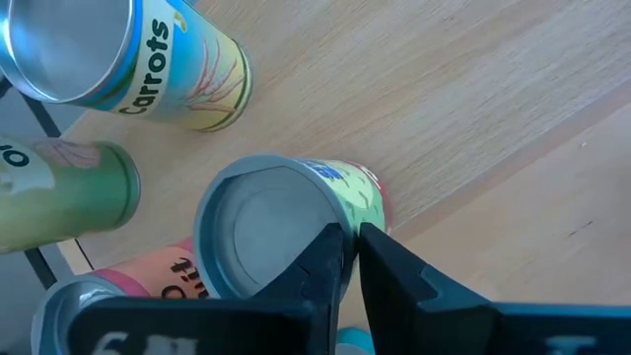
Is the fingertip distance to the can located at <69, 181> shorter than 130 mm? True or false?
false
